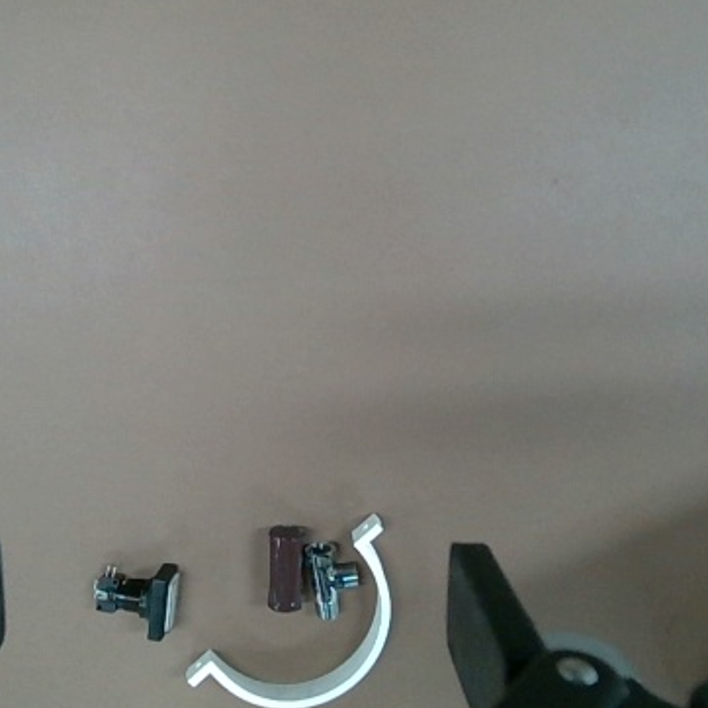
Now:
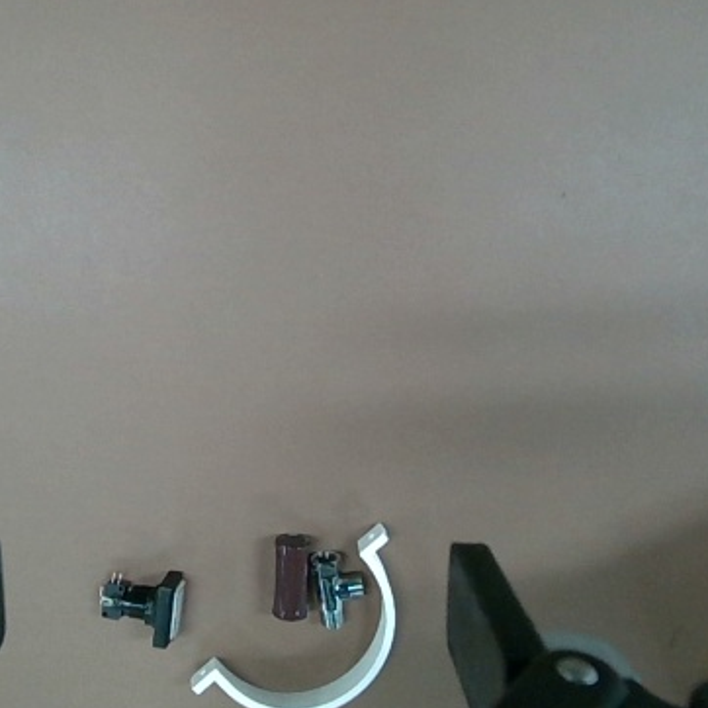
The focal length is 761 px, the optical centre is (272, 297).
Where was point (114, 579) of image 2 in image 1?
[108, 573]
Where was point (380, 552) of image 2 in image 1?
[374, 542]
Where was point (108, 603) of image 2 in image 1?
[102, 596]
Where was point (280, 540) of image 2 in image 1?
[274, 532]
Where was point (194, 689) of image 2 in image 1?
[189, 681]
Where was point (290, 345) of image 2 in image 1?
[282, 336]
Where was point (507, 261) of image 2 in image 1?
[499, 249]
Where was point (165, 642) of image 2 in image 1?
[159, 635]
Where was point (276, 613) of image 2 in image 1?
[271, 604]
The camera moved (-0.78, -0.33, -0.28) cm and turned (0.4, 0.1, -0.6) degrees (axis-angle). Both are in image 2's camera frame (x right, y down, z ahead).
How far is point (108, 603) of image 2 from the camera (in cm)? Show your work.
Same point in image 1: (102, 596)
Lens distortion: small
With the camera's turn undone = (102, 596) rotated by (-0.4, -0.1, 0.6) degrees = (97, 600)
Disparity in x = 97 - 108 = -11 px
Pixels from centre = 97 - 272 = -175 px
Depth = (focal length * move right - pixels from centre * move ahead) / disparity = (761 * (-0.78) - (-175) * (-0.28)) / (-11) = (-593.58 - 49) / (-11) = -642.58 / (-11) = 58.4 cm
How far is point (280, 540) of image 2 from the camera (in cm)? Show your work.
Same point in image 1: (274, 532)
Lens distortion: small
With the camera's turn undone = (274, 532) rotated by (-0.4, -0.1, 0.6) degrees = (270, 538)
Disparity in x = 270 - 280 = -10 px
Pixels from centre = 270 - 272 = -2 px
Depth = (focal length * move right - pixels from centre * move ahead) / disparity = (761 * (-0.78) - (-2) * (-0.28)) / (-10) = (-593.58 - 0.56) / (-10) = -594.14 / (-10) = 59.4 cm
